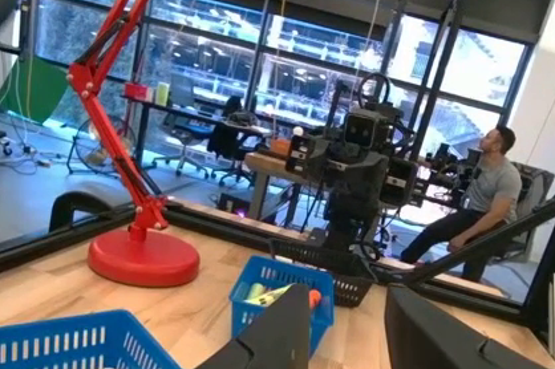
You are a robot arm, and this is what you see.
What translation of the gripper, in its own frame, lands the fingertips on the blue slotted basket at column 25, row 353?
left by 223mm, down by 139mm, forward by 170mm

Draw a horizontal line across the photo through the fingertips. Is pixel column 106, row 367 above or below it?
below

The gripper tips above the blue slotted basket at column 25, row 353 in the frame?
yes

